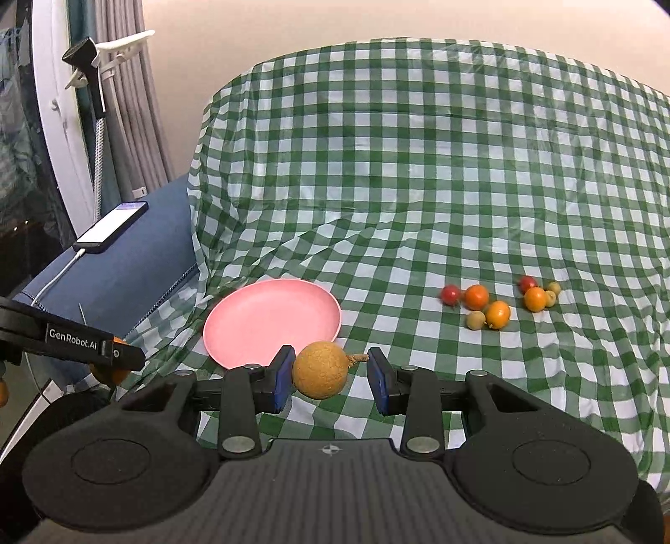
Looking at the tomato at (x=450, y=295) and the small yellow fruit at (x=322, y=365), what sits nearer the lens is the small yellow fruit.
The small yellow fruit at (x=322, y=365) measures 2.3 cm across.
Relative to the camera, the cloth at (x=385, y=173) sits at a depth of 67.4 cm.
